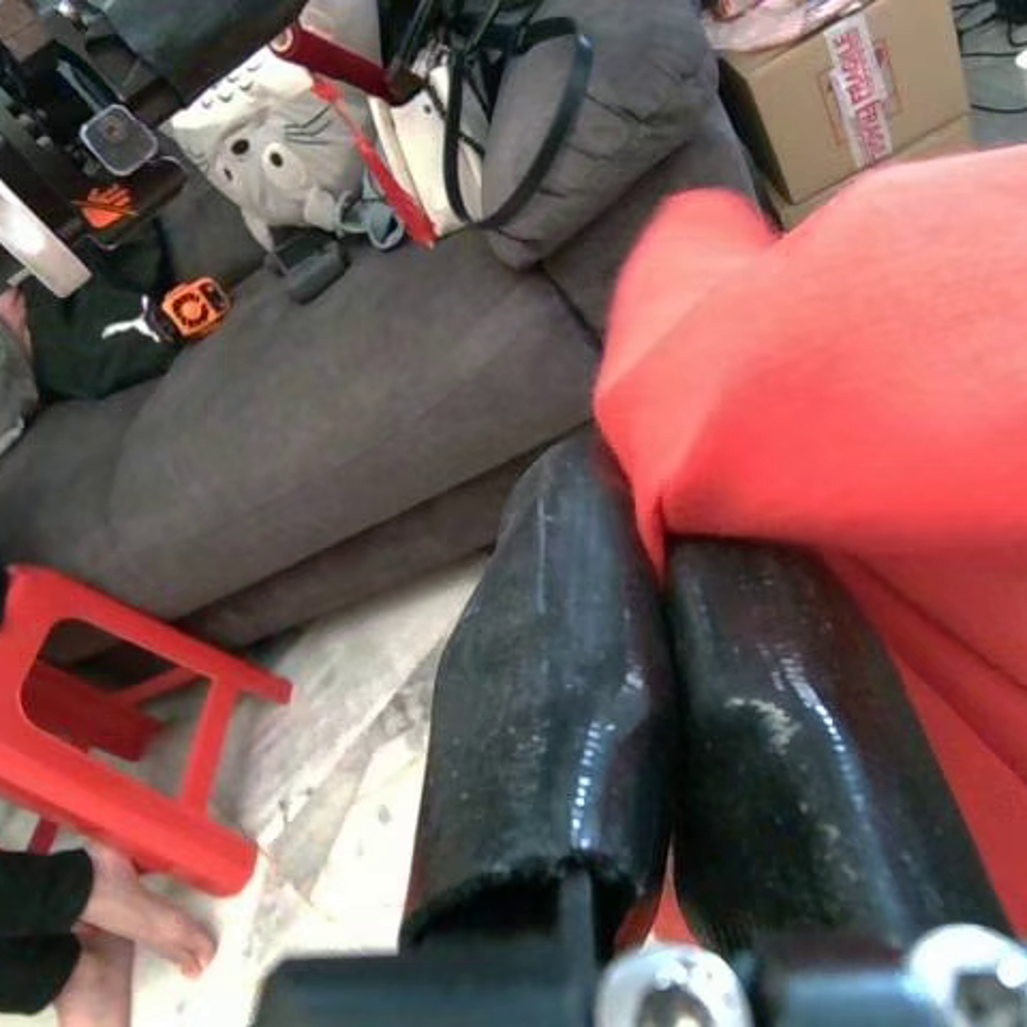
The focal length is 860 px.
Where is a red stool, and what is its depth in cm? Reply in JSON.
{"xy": [16, 728], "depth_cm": 86.2}
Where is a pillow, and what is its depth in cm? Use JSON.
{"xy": [653, 84], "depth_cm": 70.1}
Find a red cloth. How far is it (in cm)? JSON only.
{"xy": [980, 386], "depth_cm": 6.0}
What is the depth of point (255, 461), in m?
0.910
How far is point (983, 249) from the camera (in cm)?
6.1
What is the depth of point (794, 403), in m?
0.062
